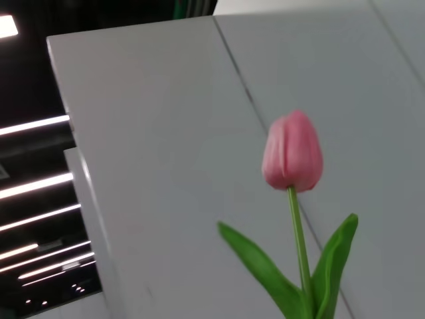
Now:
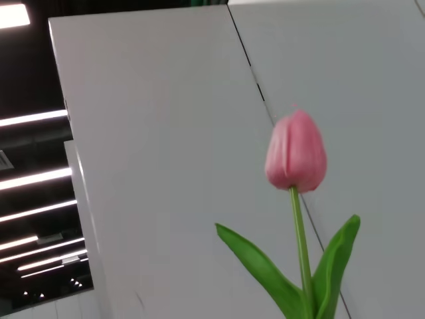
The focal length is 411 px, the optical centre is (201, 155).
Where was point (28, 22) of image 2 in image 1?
[16, 33]
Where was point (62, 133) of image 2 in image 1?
[55, 141]
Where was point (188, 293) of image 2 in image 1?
[193, 284]
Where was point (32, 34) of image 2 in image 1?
[21, 44]
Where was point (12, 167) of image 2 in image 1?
[8, 176]
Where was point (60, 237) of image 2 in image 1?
[60, 243]
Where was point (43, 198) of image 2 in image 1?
[40, 205]
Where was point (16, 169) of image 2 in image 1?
[12, 178]
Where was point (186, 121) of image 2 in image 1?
[182, 127]
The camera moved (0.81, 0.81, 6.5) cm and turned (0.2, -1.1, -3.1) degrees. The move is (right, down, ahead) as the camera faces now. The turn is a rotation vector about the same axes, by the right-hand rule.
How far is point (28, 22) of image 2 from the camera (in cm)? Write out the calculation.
Same point in image 1: (16, 33)
Lens distortion: small
With the camera's turn undone = (16, 33) rotated by (-0.2, 1.1, 3.1) degrees = (32, 26)
Parallax in x = 32 − 28 = 4 px, too small to triangulate
Estimated depth ≈ 276.2 cm
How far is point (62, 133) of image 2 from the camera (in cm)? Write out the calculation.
Same point in image 1: (55, 141)
Lens distortion: small
With the camera's turn undone = (55, 141) rotated by (-0.2, 1.1, 3.1) degrees = (65, 135)
Parallax in x = 65 − 62 = 3 px, too small to triangulate
Estimated depth ≈ 337.7 cm
